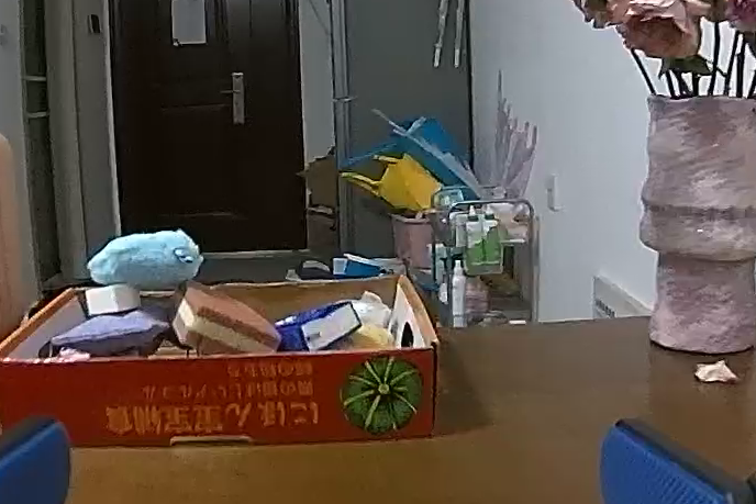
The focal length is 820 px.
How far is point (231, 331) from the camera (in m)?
0.590
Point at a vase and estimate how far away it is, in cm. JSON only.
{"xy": [711, 186], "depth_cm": 68.2}
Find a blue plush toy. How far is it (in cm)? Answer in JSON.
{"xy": [144, 260], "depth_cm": 61.7}
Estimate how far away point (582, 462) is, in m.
0.528
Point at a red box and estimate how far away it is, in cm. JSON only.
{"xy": [259, 399], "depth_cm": 57.2}
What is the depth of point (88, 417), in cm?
57.2
